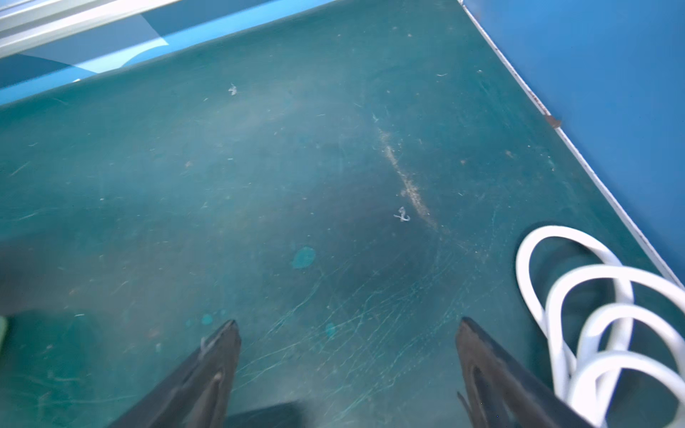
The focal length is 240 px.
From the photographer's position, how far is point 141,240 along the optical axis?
8.79 inches

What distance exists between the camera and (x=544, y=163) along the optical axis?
0.202m

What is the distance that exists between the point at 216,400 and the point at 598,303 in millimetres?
225

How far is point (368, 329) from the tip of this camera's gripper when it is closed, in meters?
0.084

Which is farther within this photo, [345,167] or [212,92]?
[212,92]

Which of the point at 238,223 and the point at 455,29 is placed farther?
the point at 455,29

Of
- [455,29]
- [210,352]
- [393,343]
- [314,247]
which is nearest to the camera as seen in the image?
[210,352]

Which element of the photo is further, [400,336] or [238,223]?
[238,223]

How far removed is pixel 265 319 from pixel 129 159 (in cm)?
23.6

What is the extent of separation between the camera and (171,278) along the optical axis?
204mm

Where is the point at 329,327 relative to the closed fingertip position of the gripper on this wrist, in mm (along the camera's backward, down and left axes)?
(-78, 34, 10)

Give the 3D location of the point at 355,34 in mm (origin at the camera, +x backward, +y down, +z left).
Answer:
(-302, -195, -16)

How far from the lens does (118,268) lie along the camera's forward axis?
0.705 ft

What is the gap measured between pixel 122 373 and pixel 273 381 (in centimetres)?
11.8

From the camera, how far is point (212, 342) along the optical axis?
88 millimetres

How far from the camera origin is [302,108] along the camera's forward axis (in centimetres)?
26.4

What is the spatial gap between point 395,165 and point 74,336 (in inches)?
11.78

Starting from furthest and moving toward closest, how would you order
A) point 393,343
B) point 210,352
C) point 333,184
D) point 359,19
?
1. point 359,19
2. point 333,184
3. point 393,343
4. point 210,352

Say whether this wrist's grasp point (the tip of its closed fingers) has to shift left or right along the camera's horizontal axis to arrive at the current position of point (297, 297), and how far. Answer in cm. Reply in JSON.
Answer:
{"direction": "left", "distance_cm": 3.6}

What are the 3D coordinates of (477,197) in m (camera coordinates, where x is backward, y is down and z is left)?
(-0.199, -0.003, -0.112)

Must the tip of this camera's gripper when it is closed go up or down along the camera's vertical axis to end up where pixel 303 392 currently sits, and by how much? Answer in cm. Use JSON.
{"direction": "down", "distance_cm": 6.8}

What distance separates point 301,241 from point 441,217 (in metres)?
0.117

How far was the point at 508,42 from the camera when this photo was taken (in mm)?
240

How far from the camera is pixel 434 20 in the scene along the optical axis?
0.294m

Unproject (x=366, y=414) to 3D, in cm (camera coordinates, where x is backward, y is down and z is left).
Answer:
(-15.1, 12.5, -1.5)

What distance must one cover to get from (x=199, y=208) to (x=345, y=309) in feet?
0.535

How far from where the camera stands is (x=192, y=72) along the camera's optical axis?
0.313m
